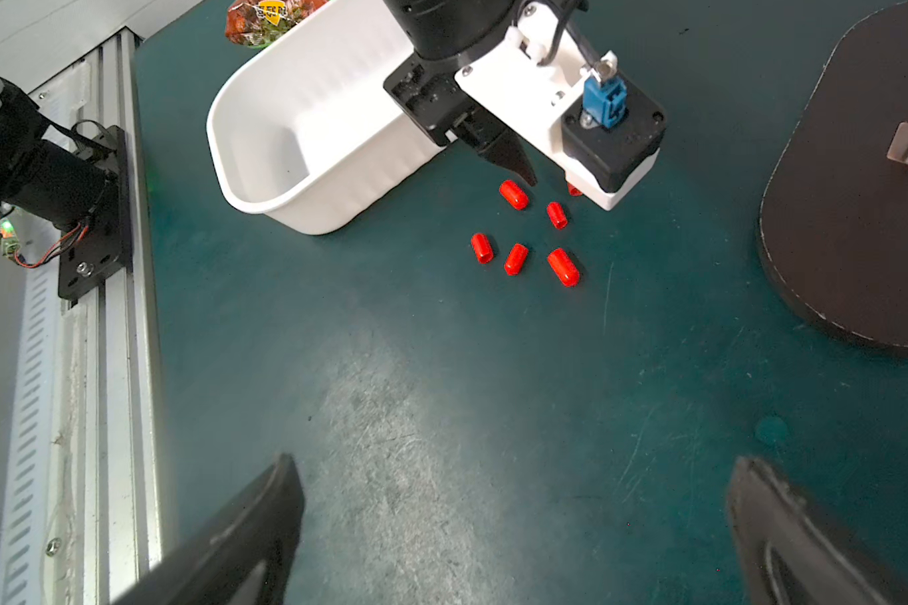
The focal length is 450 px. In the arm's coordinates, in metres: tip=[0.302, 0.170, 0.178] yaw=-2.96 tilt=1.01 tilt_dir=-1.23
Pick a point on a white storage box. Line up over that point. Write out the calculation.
White storage box: pixel (312, 138)
Spot straight below the gripper: (584, 506)
Gap right in the picture ≈ -0.240 m
Gap up in the picture ≈ 0.288 m
Picture right, in the arm's axes = (cos(yaw), sin(yaw)) = (cos(-2.96), sin(-2.96)) = (-0.984, -0.181)
Picture up, in the arm's axes = (-sin(yaw), cos(yaw)) = (0.181, -0.984)
Move = gap right * picture right + gap up * picture up = -0.240 * (-0.984, -0.181) + 0.288 * (0.181, -0.984) = (0.288, -0.240) m
Target = tip + move = (0.302, 0.170) + (0.288, -0.240) = (0.590, -0.070) m
Length of the move = sqrt(0.288^2 + (-0.240)^2) = 0.375 m
Already lined up (within 0.02 m)? 0.375 >= 0.02, so no
